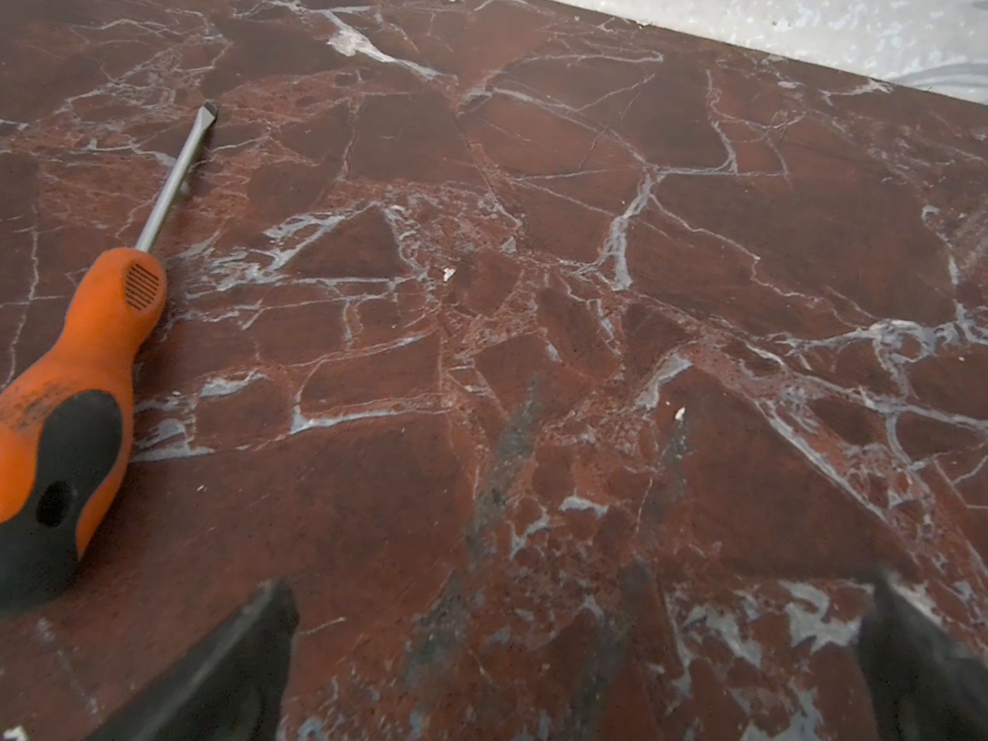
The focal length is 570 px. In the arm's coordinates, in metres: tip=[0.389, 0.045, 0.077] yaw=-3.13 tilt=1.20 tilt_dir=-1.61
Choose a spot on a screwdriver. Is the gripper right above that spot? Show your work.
Screwdriver: pixel (46, 427)
Going straight down, the gripper lands at: (522, 694)
Gap right in the picture ≈ -0.123 m
Gap up in the picture ≈ 0.046 m
Picture right, in the arm's axes = (cos(yaw), sin(yaw)) = (cos(-3.13), sin(-3.13)) = (-1.000, -0.012)
Picture up, in the arm's axes = (-sin(yaw), cos(yaw)) = (0.012, -1.000)
Move = gap right × picture right + gap up × picture up = -0.123 × (-1.000, -0.012) + 0.046 × (0.012, -1.000) = (0.124, -0.045) m
New position = tip + move = (0.389, 0.045) + (0.124, -0.045) = (0.513, 0.000) m
Length of the move = √(0.124² + (-0.045)²) = 0.132 m
Lined up (within 0.02 m)? 0.132 ≥ 0.02, so no
